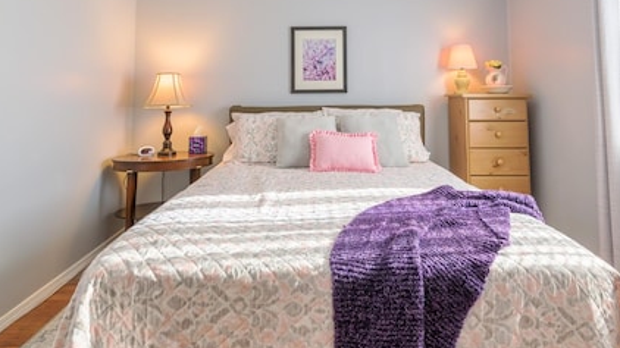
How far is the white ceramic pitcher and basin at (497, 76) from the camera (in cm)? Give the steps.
Opposite edges: (497, 59), (497, 92)
True span: about 27.4 cm
Span in the image = 92 - 59 = 33 px
Focal length: about 370 px
Depth = focal length * true span / span in the image = 370 * 27.4 / 33 = 307.2 cm
